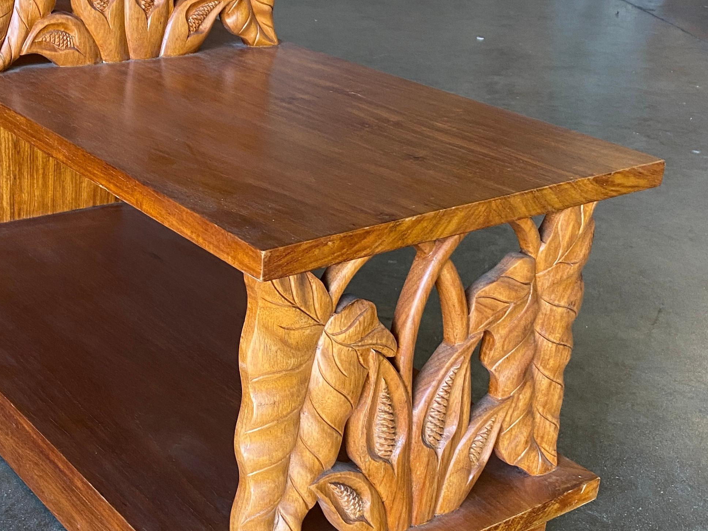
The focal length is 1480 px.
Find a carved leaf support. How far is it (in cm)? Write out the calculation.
Pixel: (392, 409)
Opposite edges: (233, 506), (590, 245)
Size in pixels = √((590 − 233)² + (506 − 245)²) = 442 px
True size ≈ 33.2 cm
Depth = focal length × true size ÷ size in pixels = 1480 × 33.2 ÷ 442 = 111.2 cm
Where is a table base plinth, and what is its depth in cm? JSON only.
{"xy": [161, 441], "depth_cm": 125.7}
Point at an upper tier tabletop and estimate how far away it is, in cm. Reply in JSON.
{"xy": [268, 144], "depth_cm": 115.9}
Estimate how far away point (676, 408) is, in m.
1.548
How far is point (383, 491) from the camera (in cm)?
112.7
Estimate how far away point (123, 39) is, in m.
1.387
